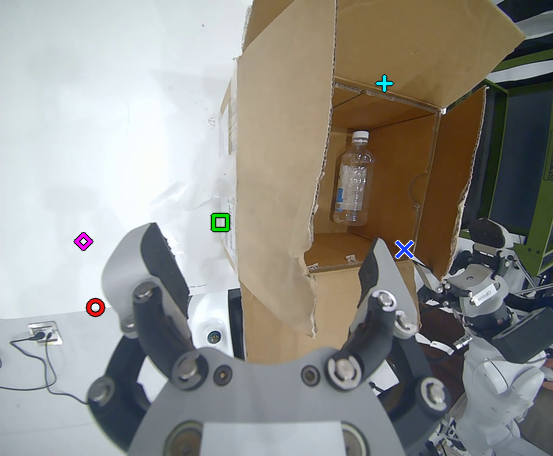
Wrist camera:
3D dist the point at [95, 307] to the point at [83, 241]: 120 millimetres
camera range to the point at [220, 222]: 385 millimetres
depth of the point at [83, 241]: 316 millimetres
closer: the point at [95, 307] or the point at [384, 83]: the point at [384, 83]
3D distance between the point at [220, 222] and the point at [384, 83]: 313 millimetres
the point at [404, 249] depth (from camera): 323 millimetres
